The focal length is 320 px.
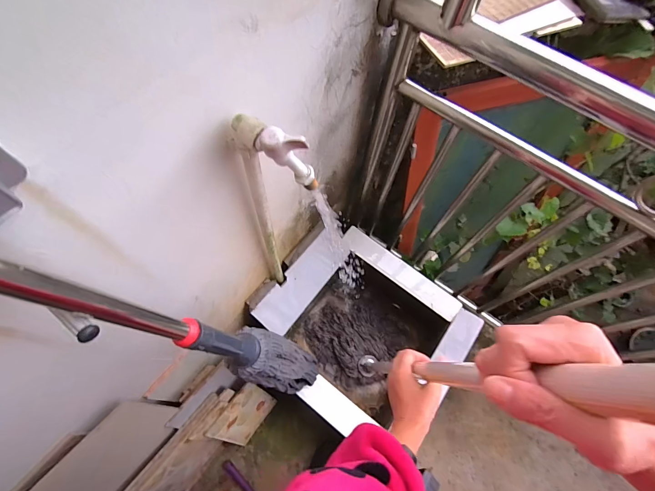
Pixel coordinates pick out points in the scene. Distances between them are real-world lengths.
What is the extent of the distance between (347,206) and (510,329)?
91.8cm

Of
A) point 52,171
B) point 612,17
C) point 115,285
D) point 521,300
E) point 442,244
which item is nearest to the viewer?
point 52,171

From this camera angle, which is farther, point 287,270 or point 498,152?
point 287,270

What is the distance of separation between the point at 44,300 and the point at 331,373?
2.936 feet

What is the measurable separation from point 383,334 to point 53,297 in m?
0.942

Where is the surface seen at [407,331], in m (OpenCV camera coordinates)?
(0.274, 0.294, 1.102)

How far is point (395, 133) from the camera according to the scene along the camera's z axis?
0.791m

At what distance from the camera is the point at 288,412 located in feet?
3.217

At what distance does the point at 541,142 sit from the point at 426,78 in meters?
0.359

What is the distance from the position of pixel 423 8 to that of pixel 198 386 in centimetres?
88.4

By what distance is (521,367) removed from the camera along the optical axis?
0.197m

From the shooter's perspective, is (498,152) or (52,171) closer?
(52,171)

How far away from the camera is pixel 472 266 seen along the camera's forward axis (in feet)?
4.789

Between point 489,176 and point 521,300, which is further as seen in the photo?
point 521,300

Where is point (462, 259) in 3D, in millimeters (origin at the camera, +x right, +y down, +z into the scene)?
(425, 45, 1014)

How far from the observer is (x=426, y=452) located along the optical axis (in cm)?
97.5

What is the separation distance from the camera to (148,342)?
0.644 metres

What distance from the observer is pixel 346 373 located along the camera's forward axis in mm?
1019

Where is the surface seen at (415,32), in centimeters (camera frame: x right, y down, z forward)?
(14.7, -35.6, 54.1)

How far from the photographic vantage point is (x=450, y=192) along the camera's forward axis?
964 mm

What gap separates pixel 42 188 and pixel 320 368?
89.2 cm

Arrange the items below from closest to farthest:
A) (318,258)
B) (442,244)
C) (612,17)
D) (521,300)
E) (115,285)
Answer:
(115,285) → (612,17) → (318,258) → (442,244) → (521,300)

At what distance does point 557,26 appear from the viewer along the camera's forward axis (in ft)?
1.956
